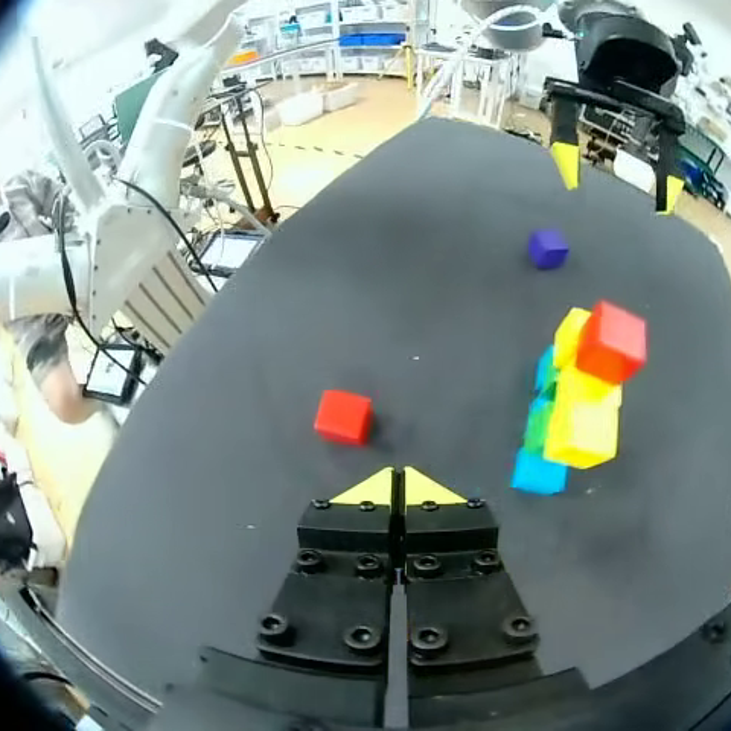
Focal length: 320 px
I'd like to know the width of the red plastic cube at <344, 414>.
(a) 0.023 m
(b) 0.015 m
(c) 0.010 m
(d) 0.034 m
(d)
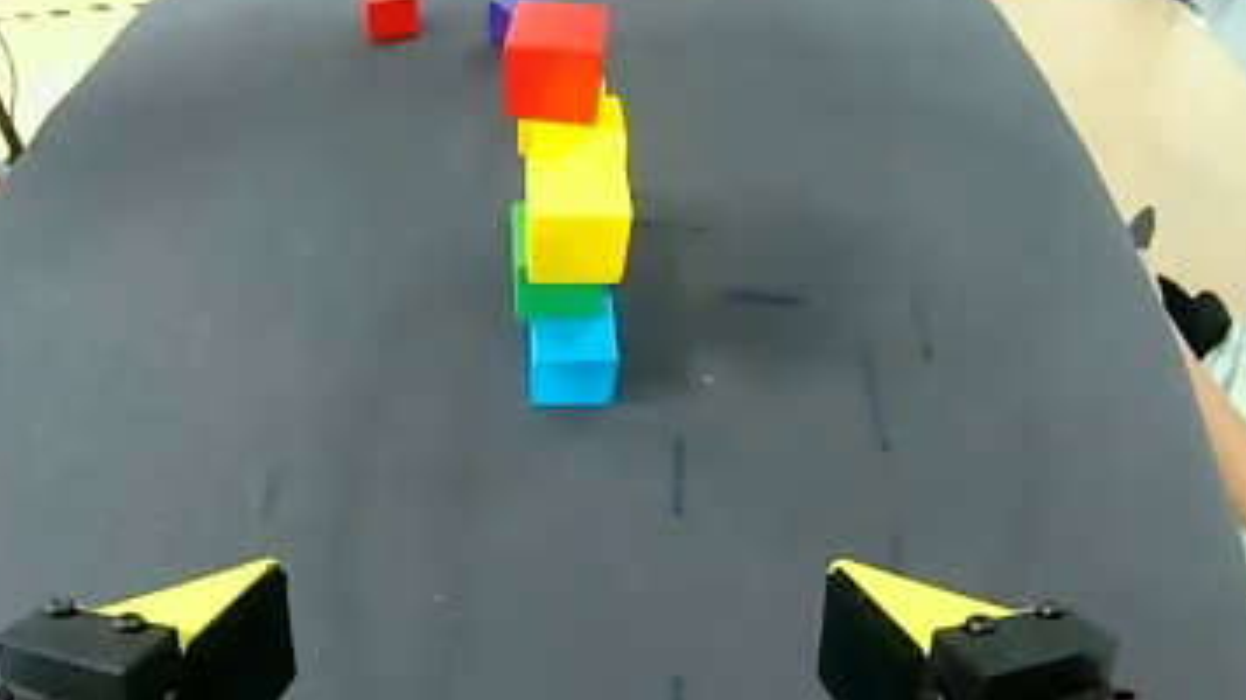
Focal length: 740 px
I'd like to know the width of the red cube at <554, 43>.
0.030 m.
